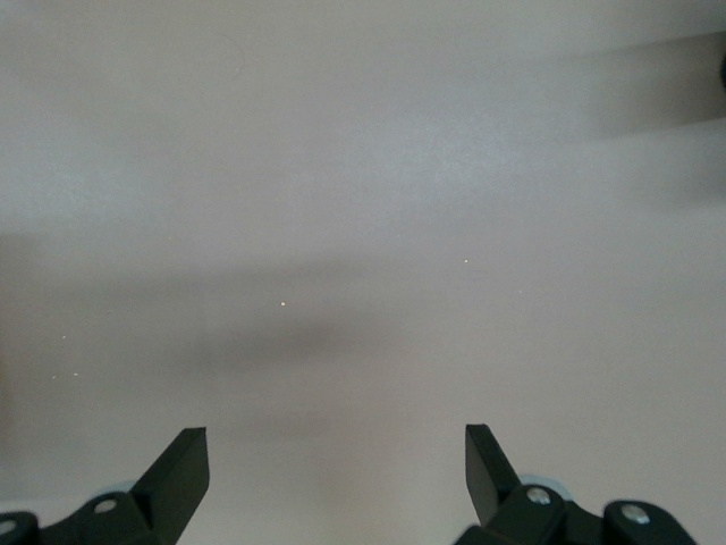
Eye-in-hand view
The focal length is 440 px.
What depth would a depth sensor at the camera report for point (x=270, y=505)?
25 inches
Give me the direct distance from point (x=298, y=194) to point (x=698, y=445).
25 inches
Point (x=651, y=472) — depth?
24 inches
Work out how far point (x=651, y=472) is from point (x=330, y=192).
23 inches
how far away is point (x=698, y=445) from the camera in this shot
24 inches
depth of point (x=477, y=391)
24 inches
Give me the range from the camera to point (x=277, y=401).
24 inches
